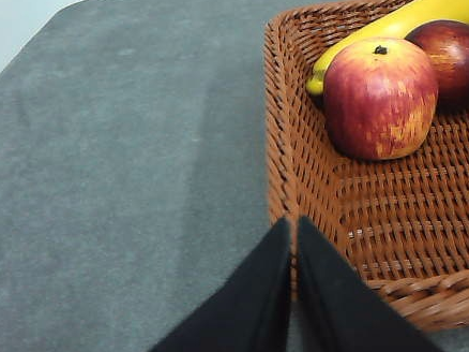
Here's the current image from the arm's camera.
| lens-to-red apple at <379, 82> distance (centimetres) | 27.1 |
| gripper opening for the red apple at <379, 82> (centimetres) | 6.6 |
